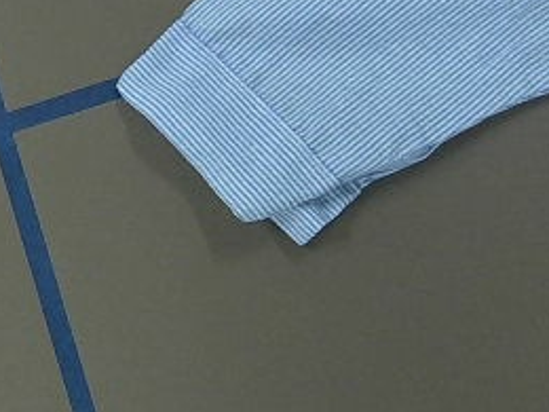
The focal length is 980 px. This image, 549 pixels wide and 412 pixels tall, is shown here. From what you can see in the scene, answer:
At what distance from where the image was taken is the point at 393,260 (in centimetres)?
45.2

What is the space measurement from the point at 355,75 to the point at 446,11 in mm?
50

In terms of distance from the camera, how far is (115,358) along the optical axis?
0.442 meters

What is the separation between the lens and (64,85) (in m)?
0.444

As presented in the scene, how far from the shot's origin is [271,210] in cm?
43.2

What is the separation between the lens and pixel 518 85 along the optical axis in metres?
0.454

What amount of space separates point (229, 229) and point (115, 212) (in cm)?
5.2

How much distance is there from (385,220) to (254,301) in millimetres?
69

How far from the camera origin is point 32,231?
441 mm

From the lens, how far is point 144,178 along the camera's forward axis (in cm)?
44.6

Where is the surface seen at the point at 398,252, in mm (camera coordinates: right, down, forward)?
(54, 20, 452)

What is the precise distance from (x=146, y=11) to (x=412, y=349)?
193 millimetres

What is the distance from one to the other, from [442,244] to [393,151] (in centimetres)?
4.9

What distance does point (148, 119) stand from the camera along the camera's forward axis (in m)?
0.435

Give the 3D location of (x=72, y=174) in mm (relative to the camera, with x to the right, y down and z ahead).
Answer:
(-92, -14, 443)

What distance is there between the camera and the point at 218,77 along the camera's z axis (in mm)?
444

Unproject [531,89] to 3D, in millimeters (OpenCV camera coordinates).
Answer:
(114, -53, 454)

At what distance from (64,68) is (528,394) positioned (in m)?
0.252
